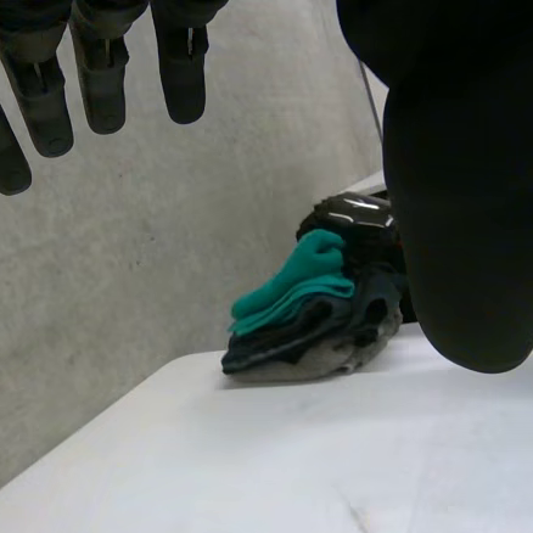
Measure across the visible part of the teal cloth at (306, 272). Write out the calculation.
Actual size ~ 15.3 cm
Edges: (240, 298), (343, 259)
Size in pixels = sqrt((343 - 240)**2 + (298 - 259)**2) = 110 px
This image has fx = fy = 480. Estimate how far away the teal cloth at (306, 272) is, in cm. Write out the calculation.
Distance from the camera = focal length * actual size / size in pixels = 480 * 15.3 / 110 = 66.8 cm
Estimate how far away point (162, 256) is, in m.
1.02
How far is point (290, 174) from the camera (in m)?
1.59
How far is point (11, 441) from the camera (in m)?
0.69
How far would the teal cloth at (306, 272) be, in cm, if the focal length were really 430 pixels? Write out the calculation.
Distance from the camera = focal length * actual size / size in pixels = 430 * 15.3 / 110 = 59.8 cm
